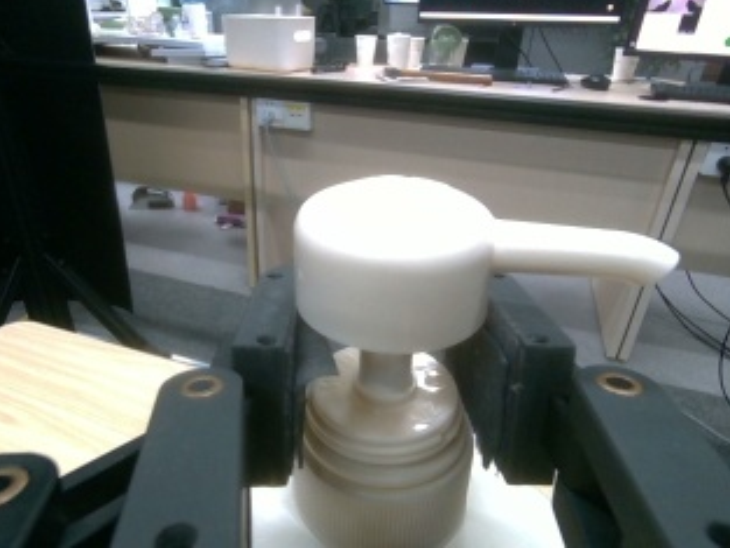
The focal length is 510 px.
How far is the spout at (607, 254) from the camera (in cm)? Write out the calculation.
True size ≈ 2.8 cm
Edge pixels: (496, 245), (677, 260)
Apparent size = sqrt((677 - 496)^2 + (260 - 245)^2) = 182 px
Distance from the camera = focal length * true size / apparent size = 510 * 2.8 / 182 = 7.8 cm
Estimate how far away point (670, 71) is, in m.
1.424
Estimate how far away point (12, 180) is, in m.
1.243
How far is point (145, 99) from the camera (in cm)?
167.0
